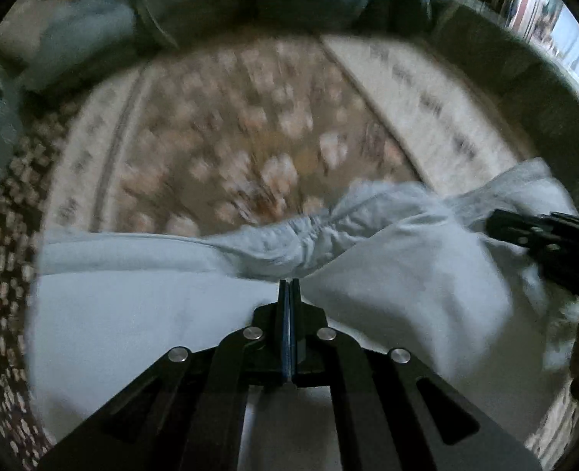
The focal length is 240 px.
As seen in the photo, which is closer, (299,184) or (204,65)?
(299,184)

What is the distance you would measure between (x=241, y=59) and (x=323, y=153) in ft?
0.999

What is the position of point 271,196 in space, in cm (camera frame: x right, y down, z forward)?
(-1.9, -4.1, 24.6)

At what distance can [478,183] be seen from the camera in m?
0.268

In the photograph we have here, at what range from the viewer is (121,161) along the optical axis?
28.4 centimetres

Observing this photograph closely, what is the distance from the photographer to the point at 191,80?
35.0 centimetres

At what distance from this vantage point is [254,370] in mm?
67

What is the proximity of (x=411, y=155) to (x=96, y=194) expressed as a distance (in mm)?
453

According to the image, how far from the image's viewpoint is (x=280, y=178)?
25.5 centimetres

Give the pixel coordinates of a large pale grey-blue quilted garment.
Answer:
(135, 292)

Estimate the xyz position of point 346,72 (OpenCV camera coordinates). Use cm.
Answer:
(10.6, -29.5, 35.2)

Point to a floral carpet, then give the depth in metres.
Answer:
[231, 145], 0.275 metres

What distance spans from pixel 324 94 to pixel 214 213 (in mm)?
245

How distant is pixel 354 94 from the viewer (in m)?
0.322

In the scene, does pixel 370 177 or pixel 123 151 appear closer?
pixel 370 177

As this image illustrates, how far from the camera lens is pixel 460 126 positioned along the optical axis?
31.1cm

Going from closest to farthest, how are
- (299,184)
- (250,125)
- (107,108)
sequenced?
(299,184) → (250,125) → (107,108)

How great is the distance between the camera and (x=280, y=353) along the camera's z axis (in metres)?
0.073

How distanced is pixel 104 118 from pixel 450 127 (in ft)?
2.176
